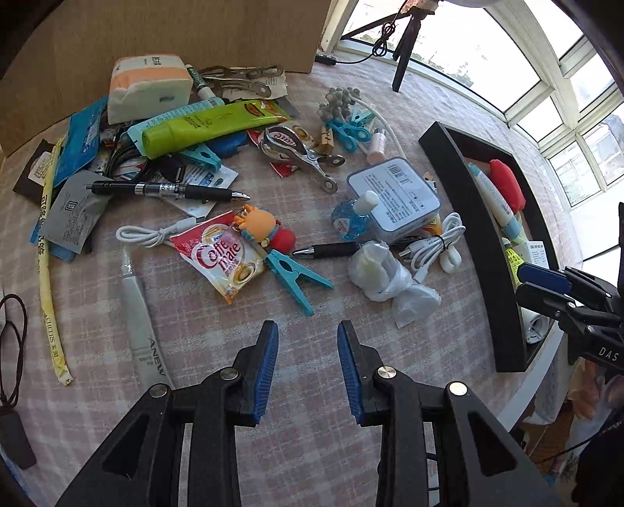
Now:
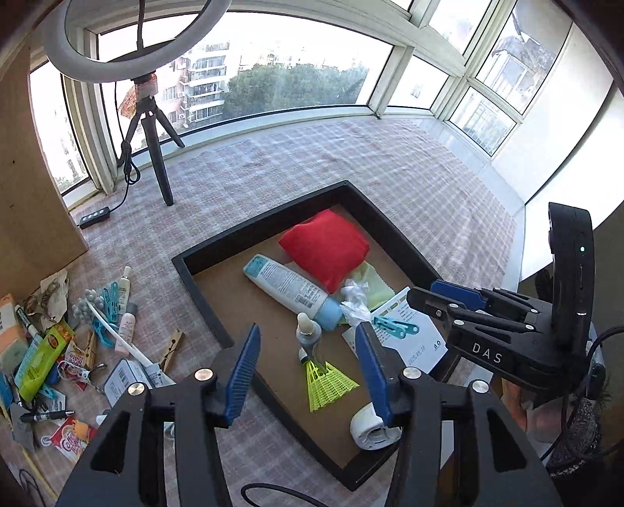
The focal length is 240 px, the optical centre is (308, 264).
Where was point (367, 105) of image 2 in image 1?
[504, 114]
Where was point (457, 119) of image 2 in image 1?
[554, 161]
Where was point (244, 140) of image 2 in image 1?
[436, 86]
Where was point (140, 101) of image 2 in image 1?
[421, 9]
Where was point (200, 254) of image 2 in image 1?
[449, 134]
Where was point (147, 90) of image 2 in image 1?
[432, 7]
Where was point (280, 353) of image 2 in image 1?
hidden
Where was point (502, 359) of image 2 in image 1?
on the gripper
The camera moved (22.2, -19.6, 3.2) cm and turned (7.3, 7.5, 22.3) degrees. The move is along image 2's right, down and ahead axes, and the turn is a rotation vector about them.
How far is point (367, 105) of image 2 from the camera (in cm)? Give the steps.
Same point in image 1: (504, 114)
Lens distortion: too large to triangulate
Depth by eye ~ 73.6 cm
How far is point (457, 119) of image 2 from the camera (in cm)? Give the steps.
Same point in image 1: (554, 161)
Lens distortion: too large to triangulate
Depth by eye ~ 104.5 cm
